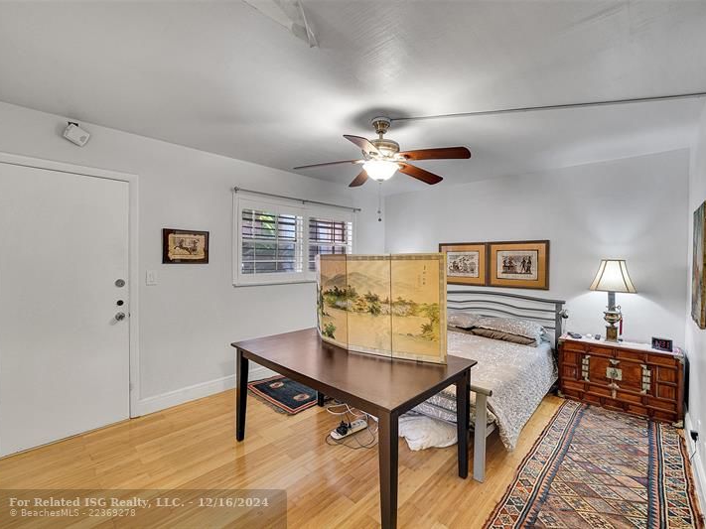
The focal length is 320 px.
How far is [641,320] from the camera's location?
3209mm

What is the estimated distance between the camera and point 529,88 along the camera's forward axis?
77.9 inches

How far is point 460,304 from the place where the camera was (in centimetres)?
451

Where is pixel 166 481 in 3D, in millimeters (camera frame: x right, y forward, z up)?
(-1212, 2041, -1413)

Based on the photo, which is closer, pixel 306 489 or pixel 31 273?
pixel 306 489

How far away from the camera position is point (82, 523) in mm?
1723

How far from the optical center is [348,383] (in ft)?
5.23

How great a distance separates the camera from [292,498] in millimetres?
1900

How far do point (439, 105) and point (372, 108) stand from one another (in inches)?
18.3

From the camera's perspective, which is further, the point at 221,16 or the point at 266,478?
the point at 266,478

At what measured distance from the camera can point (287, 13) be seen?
4.57ft

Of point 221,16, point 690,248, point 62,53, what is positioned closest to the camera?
point 221,16

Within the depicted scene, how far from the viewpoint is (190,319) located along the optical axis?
10.6 ft

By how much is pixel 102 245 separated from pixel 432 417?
10.2 feet

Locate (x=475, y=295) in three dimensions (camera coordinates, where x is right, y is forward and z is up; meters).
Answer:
(1.70, 4.38, -0.43)

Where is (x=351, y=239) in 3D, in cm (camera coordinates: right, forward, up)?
(-3, 493, 39)

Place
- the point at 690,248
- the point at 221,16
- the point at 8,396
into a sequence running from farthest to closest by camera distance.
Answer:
the point at 690,248, the point at 8,396, the point at 221,16

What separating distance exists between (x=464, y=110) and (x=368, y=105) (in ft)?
2.26

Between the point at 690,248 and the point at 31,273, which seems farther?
the point at 690,248

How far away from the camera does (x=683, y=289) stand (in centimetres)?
301

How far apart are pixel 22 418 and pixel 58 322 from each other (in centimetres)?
73

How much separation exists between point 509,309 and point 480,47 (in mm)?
3295

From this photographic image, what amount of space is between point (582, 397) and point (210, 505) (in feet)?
11.3
